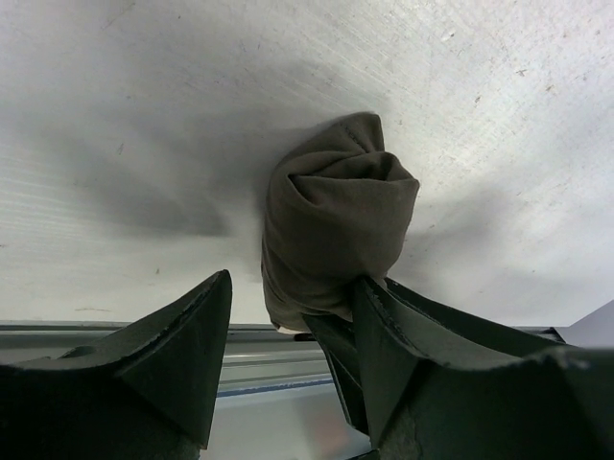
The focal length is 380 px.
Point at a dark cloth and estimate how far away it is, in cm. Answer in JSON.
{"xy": [342, 195], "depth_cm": 12.8}
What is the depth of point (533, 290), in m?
0.40
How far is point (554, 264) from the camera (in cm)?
35.6
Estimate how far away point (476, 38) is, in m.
0.14
